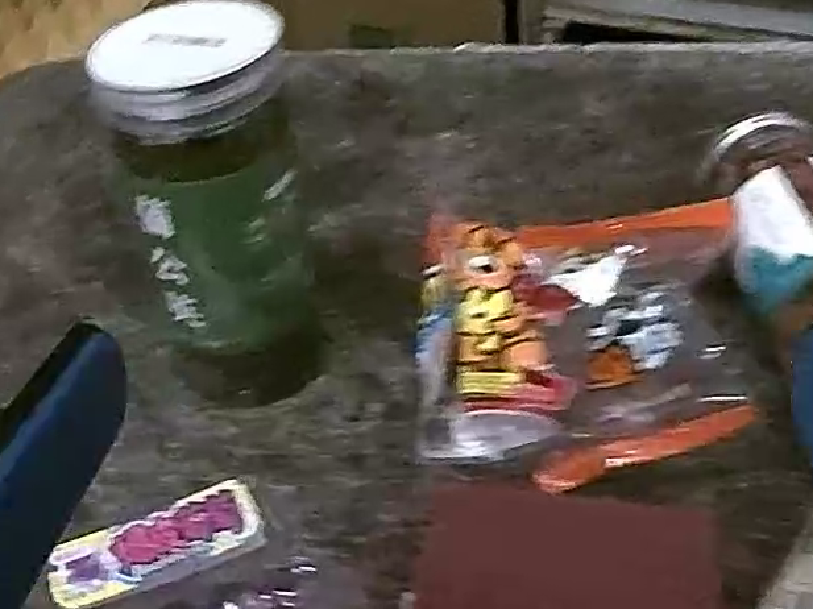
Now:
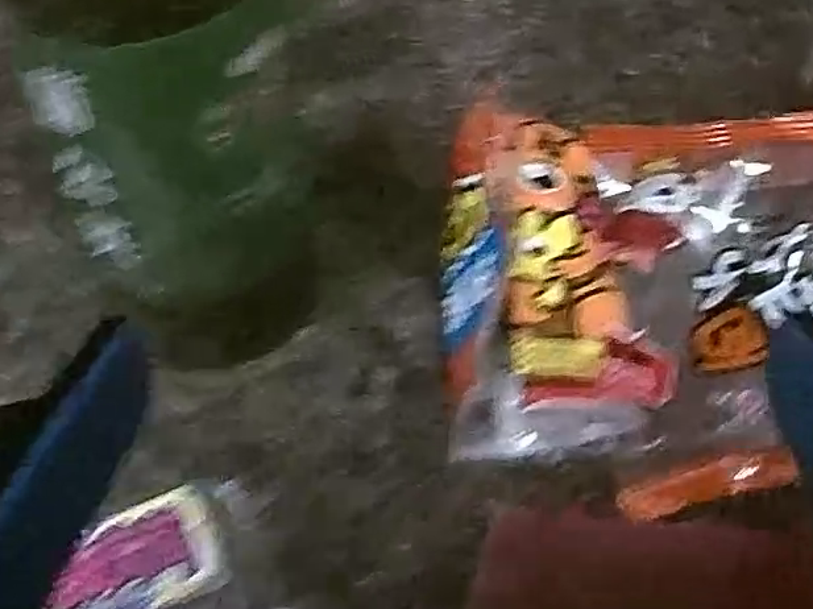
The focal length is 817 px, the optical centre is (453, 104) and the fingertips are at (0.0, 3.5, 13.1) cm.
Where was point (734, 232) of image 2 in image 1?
[619, 296]
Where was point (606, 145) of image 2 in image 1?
[537, 241]
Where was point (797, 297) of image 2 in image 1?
[657, 335]
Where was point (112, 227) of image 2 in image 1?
[185, 301]
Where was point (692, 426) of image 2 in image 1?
[584, 427]
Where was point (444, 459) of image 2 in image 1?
[415, 459]
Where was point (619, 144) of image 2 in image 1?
[547, 239]
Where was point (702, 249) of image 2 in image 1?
[597, 309]
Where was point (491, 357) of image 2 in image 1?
[445, 388]
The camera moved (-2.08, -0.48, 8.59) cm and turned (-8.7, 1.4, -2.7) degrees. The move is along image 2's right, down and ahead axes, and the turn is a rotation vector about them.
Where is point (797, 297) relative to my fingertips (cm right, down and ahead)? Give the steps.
In image 1: (657, 335)
Lens distortion: too large to triangulate
Depth ≈ 17.2 cm
Right of the camera ≈ 7.9 cm
Down from the camera ≈ 4.4 cm
From the fingertips = (right, down, depth) − fingertips = (7.9, 4.4, 17.2) − (0.0, 3.5, 13.1) = (7.9, 0.9, 4.1) cm
If I closed now, would that point be between the fingertips? no
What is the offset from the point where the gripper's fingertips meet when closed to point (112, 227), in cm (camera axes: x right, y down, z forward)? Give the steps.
In image 1: (185, 301)
Lens distortion: too large to triangulate
Depth ≈ 15.8 cm
Right of the camera ≈ -7.1 cm
Down from the camera ≈ 2.6 cm
From the fingertips = (right, down, depth) − fingertips = (-7.1, 2.6, 15.8) − (0.0, 3.5, 13.1) = (-7.1, -0.9, 2.7) cm
If I closed now, would that point be between the fingertips? no
